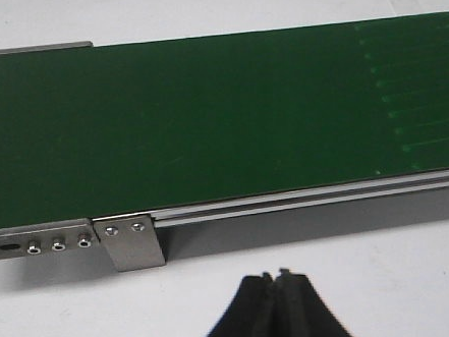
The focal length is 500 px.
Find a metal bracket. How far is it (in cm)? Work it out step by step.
Location: (128, 238)
Endpoints: (104, 246), (155, 238)
Span in pixels = sqrt((155 - 104)^2 + (246 - 238)^2) = 52 px
Real span: about 3.3 cm
Depth = focal length * real span / span in pixels = 500 * 3.3 / 52 = 31.7 cm
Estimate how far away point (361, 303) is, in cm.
34.9
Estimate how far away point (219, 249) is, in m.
0.37
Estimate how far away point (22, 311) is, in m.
0.34
